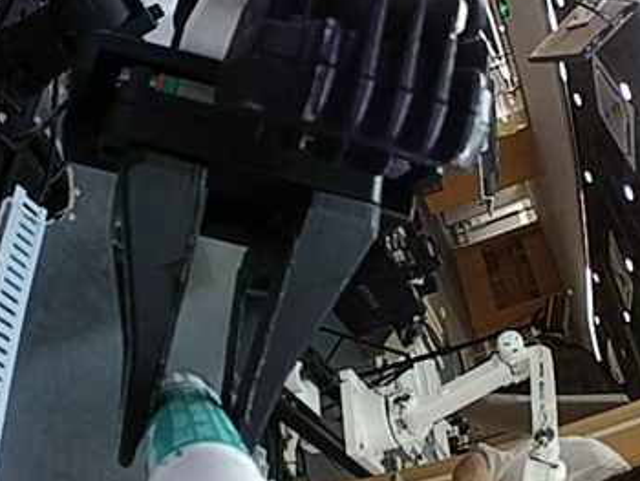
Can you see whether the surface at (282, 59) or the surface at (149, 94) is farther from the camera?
the surface at (149, 94)
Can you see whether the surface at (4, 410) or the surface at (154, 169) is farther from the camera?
the surface at (4, 410)
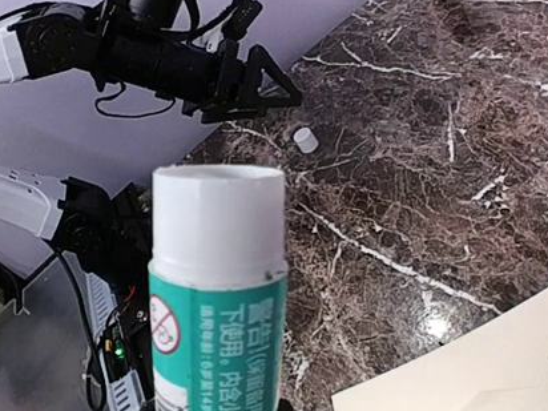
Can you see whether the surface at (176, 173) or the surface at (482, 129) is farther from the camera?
the surface at (482, 129)
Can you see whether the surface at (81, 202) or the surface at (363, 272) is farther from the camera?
the surface at (81, 202)
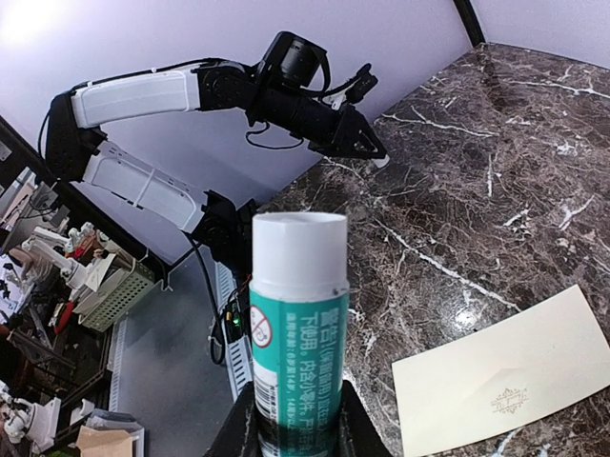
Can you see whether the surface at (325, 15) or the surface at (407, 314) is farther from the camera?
the surface at (325, 15)
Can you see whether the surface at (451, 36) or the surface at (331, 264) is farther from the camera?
the surface at (451, 36)
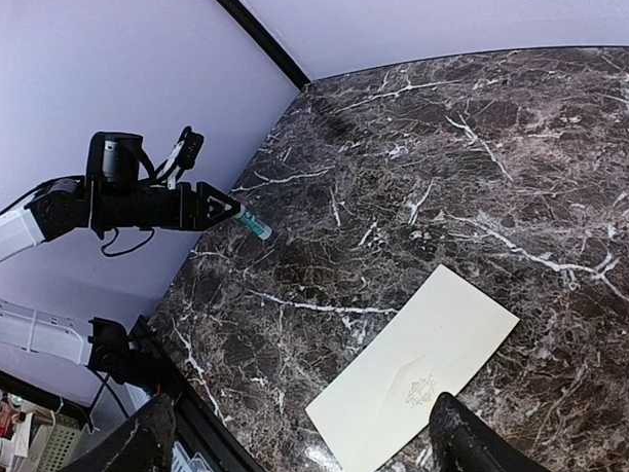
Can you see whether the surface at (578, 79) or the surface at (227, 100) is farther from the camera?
the surface at (227, 100)
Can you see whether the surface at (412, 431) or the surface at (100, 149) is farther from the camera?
the surface at (100, 149)
